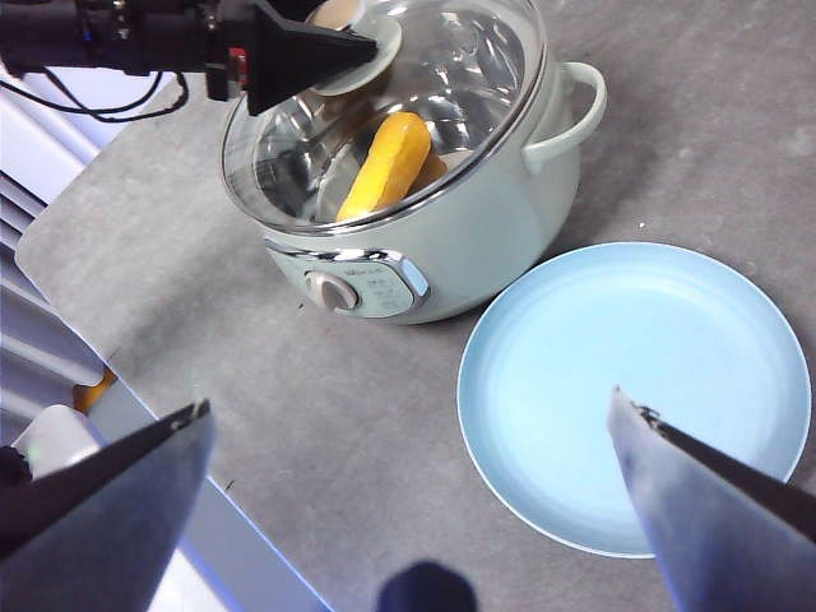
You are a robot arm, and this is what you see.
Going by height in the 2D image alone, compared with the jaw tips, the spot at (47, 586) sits lower.
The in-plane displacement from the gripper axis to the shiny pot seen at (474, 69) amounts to 0.043 m right and 0.080 m up.
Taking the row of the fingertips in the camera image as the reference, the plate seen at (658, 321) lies above it.
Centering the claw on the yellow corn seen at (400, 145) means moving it 0.013 m left and 0.027 m up.
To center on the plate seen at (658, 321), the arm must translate right.
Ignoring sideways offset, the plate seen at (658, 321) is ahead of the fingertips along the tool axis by 0.233 m.
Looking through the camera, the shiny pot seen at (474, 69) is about 0.437 m away.
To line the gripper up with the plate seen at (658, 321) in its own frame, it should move 0.158 m right and 0.076 m down.
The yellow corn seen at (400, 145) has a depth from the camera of 0.435 m.
